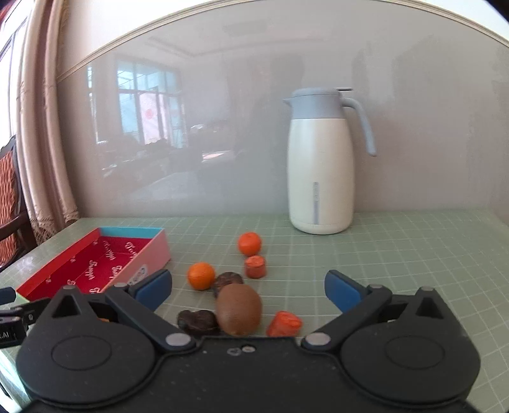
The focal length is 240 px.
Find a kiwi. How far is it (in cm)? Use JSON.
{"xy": [239, 308], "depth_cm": 22.5}
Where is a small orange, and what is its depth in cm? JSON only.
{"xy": [201, 275], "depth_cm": 30.5}
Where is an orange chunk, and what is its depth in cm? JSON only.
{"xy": [284, 324], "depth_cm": 21.9}
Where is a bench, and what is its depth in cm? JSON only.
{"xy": [414, 254], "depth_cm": 31.9}
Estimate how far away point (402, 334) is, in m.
0.051
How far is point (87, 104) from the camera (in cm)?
57.2
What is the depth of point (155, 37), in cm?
46.3
